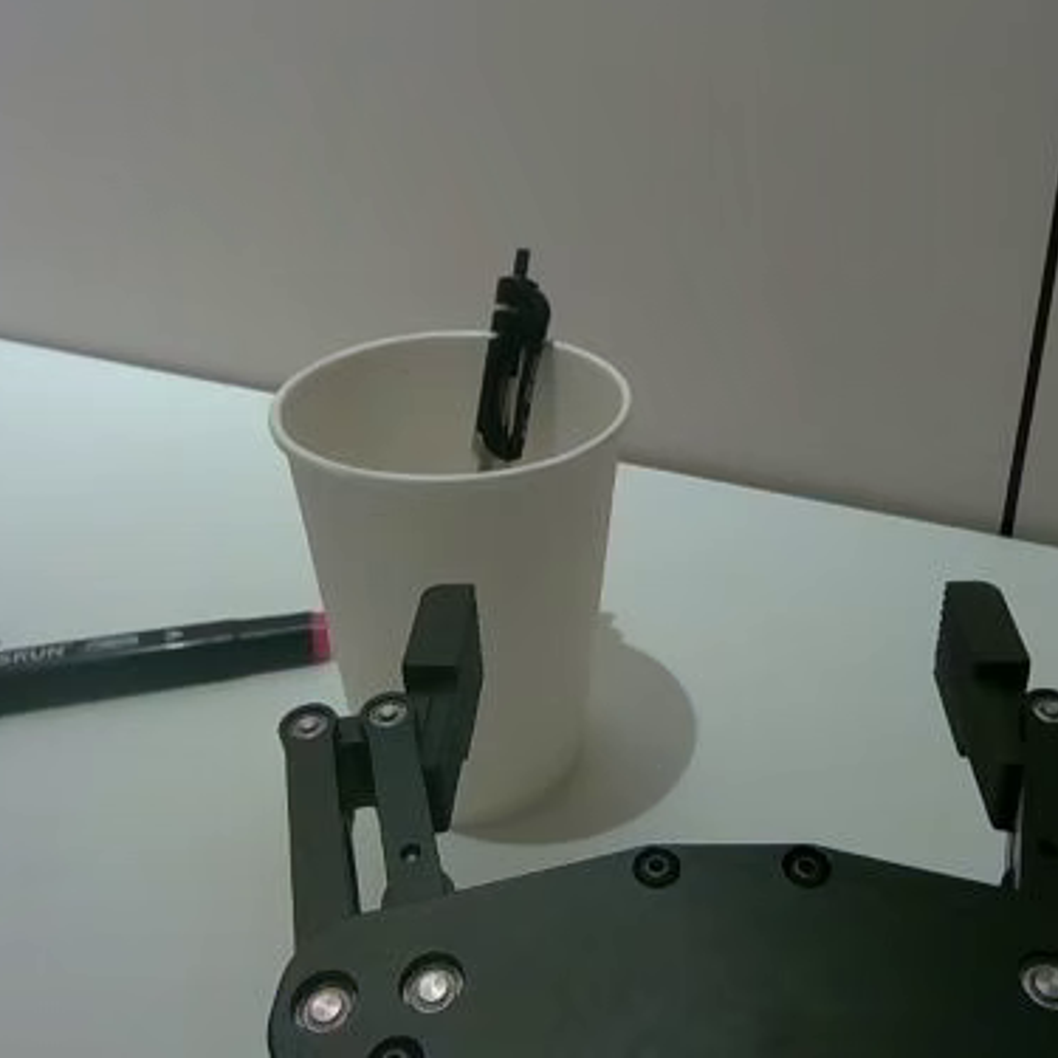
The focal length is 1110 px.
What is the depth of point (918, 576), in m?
0.41
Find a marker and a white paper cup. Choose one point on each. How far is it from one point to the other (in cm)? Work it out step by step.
Marker: pixel (213, 650), depth ≈ 34.4 cm
White paper cup: pixel (404, 514), depth ≈ 23.9 cm
Difference across the image ≈ 9.9 cm
Depth difference = 34.4 - 23.9 = 10.5 cm
Total distance = sqrt(difference across the image^2 + depth difference^2) = sqrt(9.9^2 + 10.5^2) = 14.4 cm
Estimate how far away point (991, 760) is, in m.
0.15
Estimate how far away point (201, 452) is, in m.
0.49
